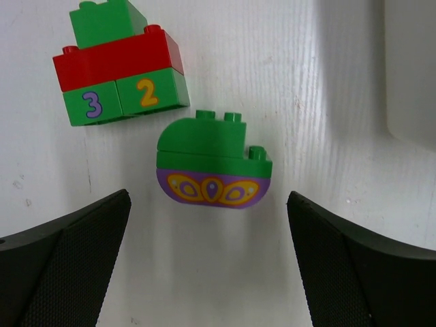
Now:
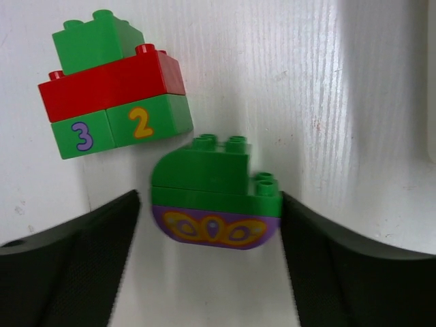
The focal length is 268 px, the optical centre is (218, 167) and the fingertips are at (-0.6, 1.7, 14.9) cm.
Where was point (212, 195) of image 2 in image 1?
[212, 159]
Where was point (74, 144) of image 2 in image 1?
[84, 111]
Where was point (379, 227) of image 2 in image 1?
[350, 194]
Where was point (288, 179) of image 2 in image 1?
[273, 151]
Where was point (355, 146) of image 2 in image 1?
[329, 123]
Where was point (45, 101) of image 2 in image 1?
[58, 72]
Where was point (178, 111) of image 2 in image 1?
[180, 85]
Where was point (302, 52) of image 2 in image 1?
[285, 41]
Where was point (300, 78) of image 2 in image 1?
[283, 63]
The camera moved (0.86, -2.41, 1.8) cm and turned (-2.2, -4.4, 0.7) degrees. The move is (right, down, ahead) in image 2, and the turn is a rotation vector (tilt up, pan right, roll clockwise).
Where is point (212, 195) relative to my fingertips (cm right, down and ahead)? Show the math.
In image 1: (212, 159)
Lens distortion: small
Corrected for the turn = (212, 159) rotated by (2.2, 4.4, -0.7) degrees = (232, 149)
Disparity in y = 149 − 195 = -46 px
Pixels from centre = 149 − 167 = -18 px
Depth = (focal length × move down − pixels from centre × move ahead) ÷ disparity = (268 × (-2.41) − (-18) × 1.8) ÷ (-46) = (-645.88 − (-32.4)) ÷ (-46) = -613.48 ÷ (-46) = 13.3 cm
Right of the camera = (x − centre x) × depth ÷ focal length = (212 − 218) × 13.3 ÷ 268 = -0.3 cm
Down from the camera = (y − centre y) × depth ÷ focal length = (195 − 167) × 13.3 ÷ 268 = 1.4 cm
From the fingertips = (right, down, depth) − fingertips = (-0.3, 1.4, 13.3) − (-0.6, 1.7, 14.9) = (0.3, -0.3, -1.6) cm
If I closed now, would that point be between the fingertips? maybe
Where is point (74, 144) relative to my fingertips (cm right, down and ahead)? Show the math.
In image 1: (84, 111)
Lens distortion: small
Corrected for the turn = (84, 111) rotated by (2.2, 4.4, -0.7) degrees = (107, 104)
Disparity in y = 104 − 144 = -40 px
Pixels from centre = 104 − 167 = -63 px
Depth = (focal length × move down − pixels from centre × move ahead) ÷ disparity = (268 × (-2.41) − (-63) × 1.8) ÷ (-40) = (-645.88 − (-113.4)) ÷ (-40) = -532.48 ÷ (-40) = 13.3 cm
Right of the camera = (x − centre x) × depth ÷ focal length = (74 − 218) × 13.3 ÷ 268 = -7.1 cm
Down from the camera = (y − centre y) × depth ÷ focal length = (144 − 167) × 13.3 ÷ 268 = -1.1 cm
From the fingertips = (right, down, depth) − fingertips = (-7.1, -1.1, 13.3) − (-0.6, 1.7, 14.9) = (-6.5, -2.8, -1.6) cm
If I closed now, would that point be between the fingertips? no
